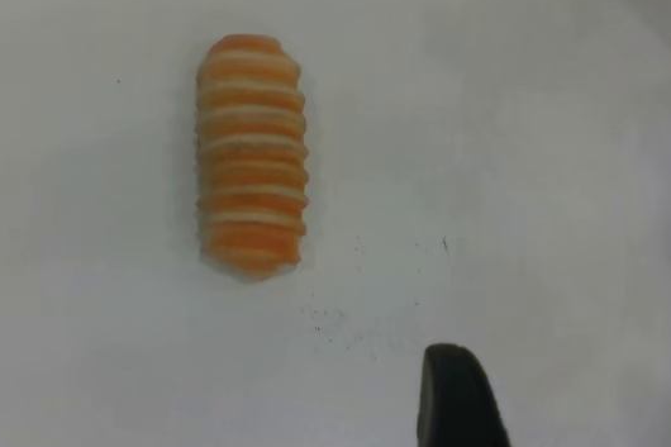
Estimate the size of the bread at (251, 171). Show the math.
Physical size ≈ 13.6 cm
Edge pixels: (249, 34), (254, 277)
Size in the image = √((254 − 249)² + (277 − 34)²) = 243 px
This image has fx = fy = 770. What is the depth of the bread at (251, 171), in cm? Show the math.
Depth = focal length × physical size / size in the image = 770 × 13.6 / 243 = 43.1 cm
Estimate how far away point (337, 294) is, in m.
0.429
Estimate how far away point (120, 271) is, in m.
0.425
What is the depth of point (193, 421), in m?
0.398
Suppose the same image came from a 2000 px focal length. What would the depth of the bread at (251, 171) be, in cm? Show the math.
Depth = focal length × physical size / size in the image = 2000 × 13.6 / 243 = 111.9 cm
